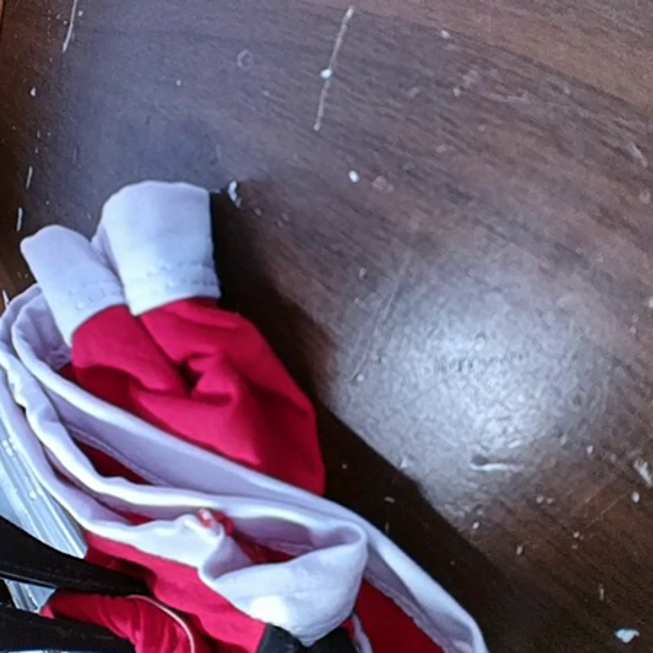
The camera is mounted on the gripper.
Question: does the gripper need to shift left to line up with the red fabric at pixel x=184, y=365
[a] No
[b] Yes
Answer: b

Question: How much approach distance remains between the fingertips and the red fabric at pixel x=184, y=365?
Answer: 0.008 m

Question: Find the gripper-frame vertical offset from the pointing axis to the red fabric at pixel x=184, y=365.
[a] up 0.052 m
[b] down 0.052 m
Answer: a

